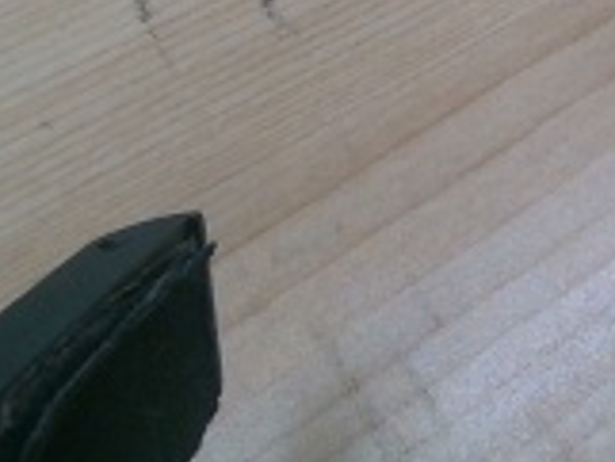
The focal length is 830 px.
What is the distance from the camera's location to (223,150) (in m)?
0.153

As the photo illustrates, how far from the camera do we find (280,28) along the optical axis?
0.522ft

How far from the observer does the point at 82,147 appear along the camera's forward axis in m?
0.160

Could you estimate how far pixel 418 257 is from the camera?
0.447 ft

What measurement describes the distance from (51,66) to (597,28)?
10.2cm

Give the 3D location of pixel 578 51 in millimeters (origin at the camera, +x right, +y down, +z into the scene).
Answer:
(48, -32, 142)

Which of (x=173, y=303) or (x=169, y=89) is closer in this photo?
(x=173, y=303)

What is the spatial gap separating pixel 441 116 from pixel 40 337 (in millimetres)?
88

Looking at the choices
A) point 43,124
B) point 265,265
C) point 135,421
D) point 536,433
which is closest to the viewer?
point 135,421

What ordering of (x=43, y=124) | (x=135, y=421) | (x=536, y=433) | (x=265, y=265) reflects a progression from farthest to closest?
1. (x=43, y=124)
2. (x=265, y=265)
3. (x=536, y=433)
4. (x=135, y=421)

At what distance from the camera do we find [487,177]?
0.453 ft

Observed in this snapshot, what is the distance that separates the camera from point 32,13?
174 mm

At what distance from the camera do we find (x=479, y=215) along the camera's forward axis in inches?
5.36

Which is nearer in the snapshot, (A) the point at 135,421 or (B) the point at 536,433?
(A) the point at 135,421

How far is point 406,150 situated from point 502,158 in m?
0.017

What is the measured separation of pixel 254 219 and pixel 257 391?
0.029 m

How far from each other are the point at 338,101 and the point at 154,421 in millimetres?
80

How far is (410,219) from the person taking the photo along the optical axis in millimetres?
139

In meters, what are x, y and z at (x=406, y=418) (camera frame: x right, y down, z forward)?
(0.015, 0.029, 0.127)

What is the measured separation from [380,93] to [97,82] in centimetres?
5.3

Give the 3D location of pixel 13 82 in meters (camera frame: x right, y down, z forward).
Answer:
(-0.053, -0.028, 0.169)

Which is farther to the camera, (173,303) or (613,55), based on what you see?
(613,55)

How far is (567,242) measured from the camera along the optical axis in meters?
0.130
